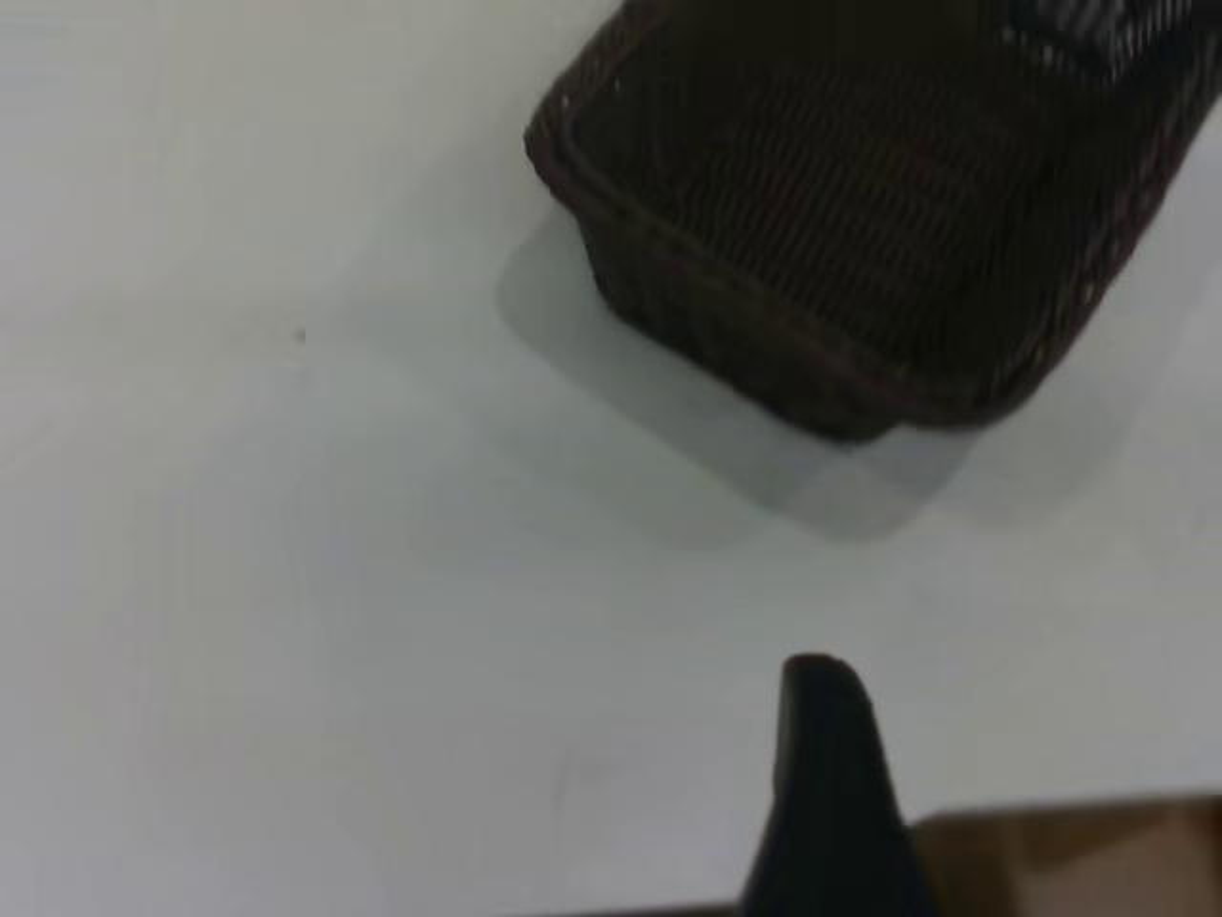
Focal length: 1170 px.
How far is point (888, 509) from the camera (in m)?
0.47
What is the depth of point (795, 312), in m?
0.38
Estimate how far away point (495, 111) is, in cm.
53.8
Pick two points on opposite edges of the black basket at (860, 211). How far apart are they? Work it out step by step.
Actual size ≈ 19.3 cm
Edges: (577, 221), (1150, 221)
Size in pixels = 1150 − 577 = 573 px
